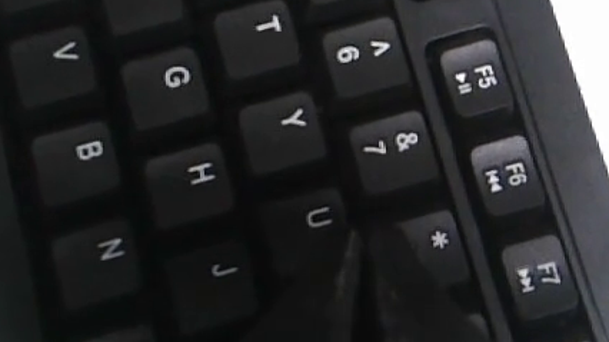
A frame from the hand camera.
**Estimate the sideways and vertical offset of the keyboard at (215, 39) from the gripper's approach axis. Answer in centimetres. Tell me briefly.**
Move 2.8 cm to the left and 4.1 cm up.

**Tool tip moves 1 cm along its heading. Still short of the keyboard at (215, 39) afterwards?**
yes

